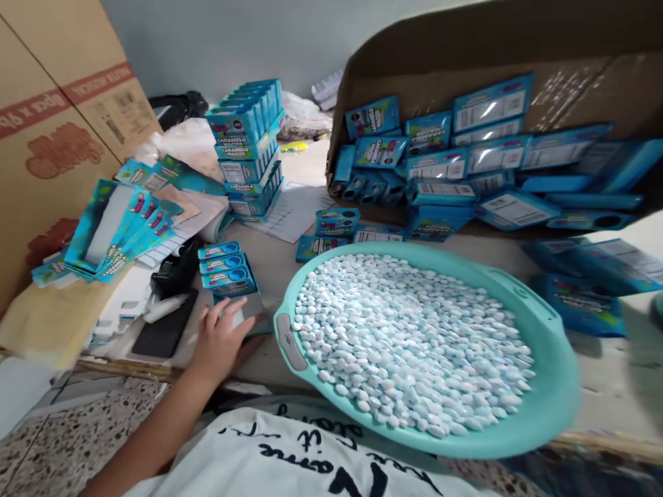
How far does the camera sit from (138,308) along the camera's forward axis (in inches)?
12.22

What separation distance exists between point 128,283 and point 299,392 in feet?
1.244

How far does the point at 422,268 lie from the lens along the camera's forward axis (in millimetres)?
433

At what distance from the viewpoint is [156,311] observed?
1.069 ft

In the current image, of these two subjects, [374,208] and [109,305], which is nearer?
[109,305]

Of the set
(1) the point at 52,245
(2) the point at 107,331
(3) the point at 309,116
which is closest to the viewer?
(2) the point at 107,331

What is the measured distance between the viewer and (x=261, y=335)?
34.8cm

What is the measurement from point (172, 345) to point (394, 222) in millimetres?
544

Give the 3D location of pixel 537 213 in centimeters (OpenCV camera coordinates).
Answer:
(33.3, -7.9, 51.5)

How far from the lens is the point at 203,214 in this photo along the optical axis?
443mm

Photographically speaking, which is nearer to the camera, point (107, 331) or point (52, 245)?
point (107, 331)

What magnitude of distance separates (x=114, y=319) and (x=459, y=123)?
2.646 ft

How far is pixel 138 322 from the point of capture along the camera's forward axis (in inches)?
12.96

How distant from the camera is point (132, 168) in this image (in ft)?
1.452

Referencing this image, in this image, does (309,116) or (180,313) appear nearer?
(180,313)

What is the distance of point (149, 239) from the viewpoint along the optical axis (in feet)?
1.170

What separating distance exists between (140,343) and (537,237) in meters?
0.816

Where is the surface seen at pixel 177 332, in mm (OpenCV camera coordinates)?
(-275, 207, 335)

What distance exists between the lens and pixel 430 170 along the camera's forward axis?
529 mm

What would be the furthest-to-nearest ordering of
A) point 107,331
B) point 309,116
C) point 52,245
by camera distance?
point 309,116, point 52,245, point 107,331

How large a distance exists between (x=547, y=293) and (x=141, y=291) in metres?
0.677

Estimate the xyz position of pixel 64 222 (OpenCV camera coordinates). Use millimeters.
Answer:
(-601, -82, 342)

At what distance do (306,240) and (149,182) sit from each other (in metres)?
0.456
